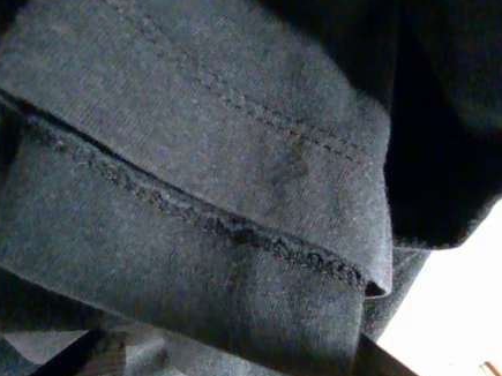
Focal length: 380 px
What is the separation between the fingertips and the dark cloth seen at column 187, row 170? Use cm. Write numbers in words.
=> Five centimetres
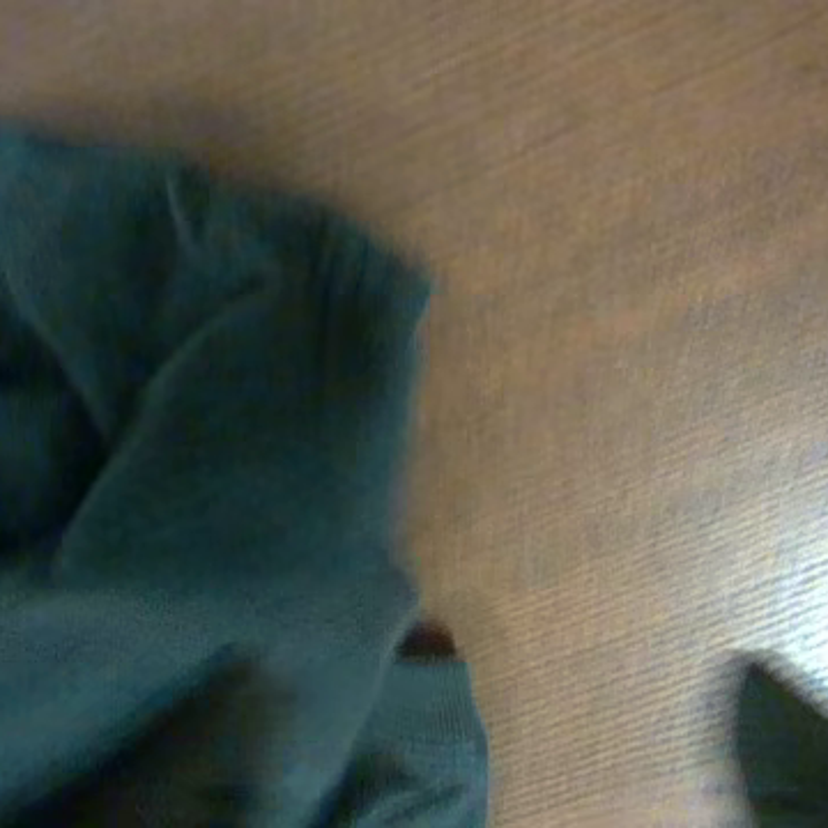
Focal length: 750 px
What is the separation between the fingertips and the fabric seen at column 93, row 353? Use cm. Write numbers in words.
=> Fourteen centimetres
